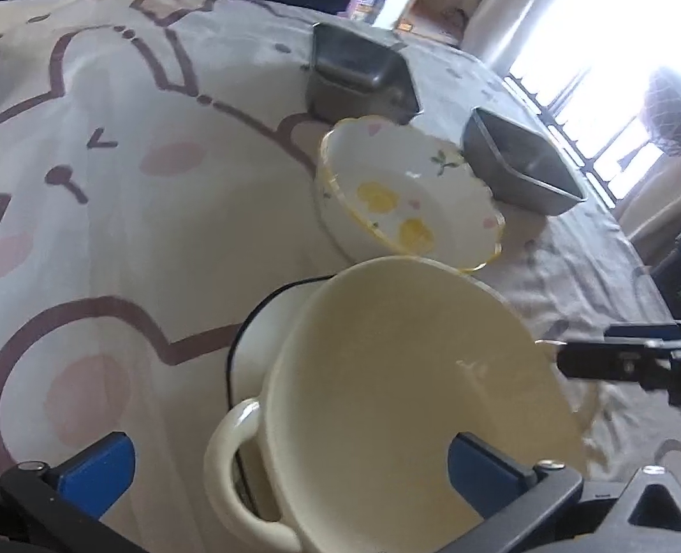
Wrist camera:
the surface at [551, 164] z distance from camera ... 51.8 centimetres
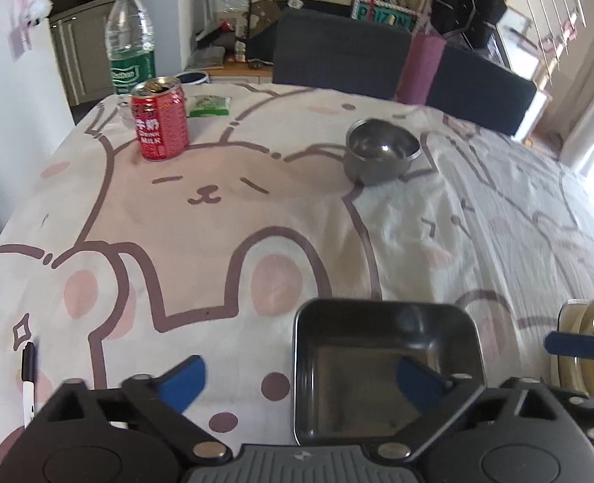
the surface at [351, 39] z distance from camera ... 75.4 centimetres
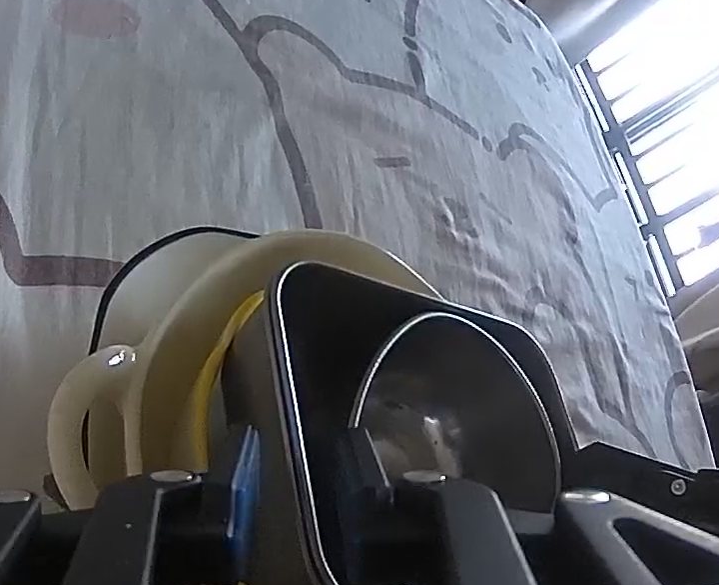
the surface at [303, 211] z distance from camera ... 37.6 centimetres
